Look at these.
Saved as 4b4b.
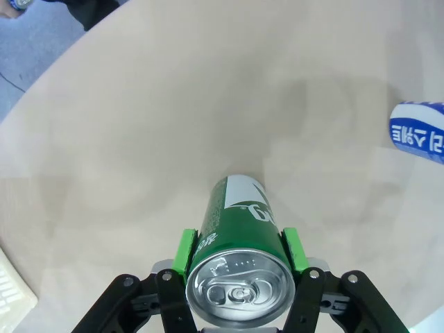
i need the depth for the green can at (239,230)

Approximately 5 inches

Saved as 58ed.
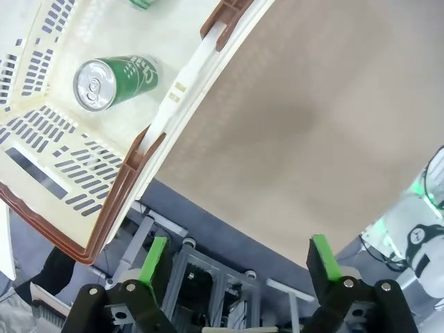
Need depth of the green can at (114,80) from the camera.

Approximately 8 inches

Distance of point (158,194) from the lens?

Approximately 60 inches

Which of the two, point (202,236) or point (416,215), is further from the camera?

Point (202,236)

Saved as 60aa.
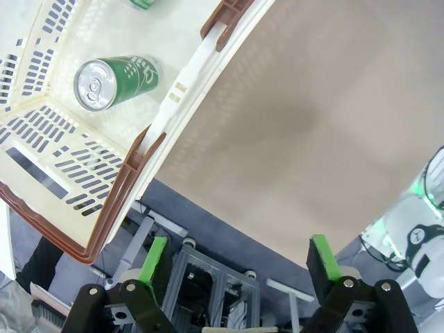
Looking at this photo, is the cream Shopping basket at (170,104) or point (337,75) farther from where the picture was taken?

Point (337,75)

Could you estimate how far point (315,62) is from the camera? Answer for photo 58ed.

Approximately 12 inches

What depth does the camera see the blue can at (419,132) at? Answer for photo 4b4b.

Approximately 6 inches

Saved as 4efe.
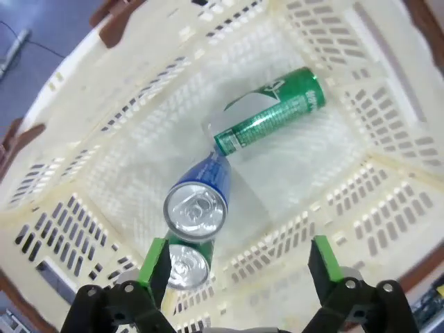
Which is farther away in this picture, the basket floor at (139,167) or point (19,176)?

The basket floor at (139,167)

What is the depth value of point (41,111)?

Approximately 5 inches

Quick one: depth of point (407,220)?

Approximately 7 inches

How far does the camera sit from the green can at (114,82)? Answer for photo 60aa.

Approximately 8 inches

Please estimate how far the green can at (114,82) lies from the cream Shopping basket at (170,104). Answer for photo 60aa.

Approximately 4 inches

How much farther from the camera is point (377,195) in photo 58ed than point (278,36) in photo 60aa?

3 inches

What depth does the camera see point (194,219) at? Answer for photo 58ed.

Approximately 61 inches

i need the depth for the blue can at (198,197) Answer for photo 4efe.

Approximately 7 inches

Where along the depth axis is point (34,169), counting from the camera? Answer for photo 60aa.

Approximately 10 inches

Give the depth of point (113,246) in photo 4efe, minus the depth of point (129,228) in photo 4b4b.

3 inches

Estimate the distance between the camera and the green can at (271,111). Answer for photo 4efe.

Approximately 10 inches

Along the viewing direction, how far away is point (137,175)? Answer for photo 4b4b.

Approximately 9 inches

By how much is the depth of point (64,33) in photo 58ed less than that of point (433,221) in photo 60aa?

5 inches

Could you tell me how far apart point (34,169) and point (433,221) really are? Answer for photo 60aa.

Approximately 29 inches

